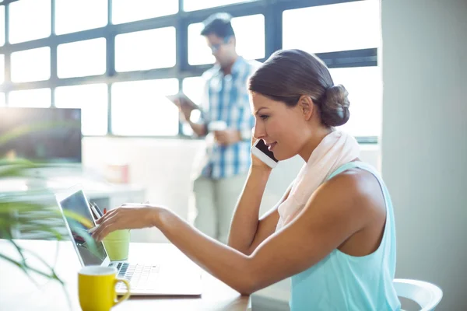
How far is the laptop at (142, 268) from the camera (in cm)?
112.6
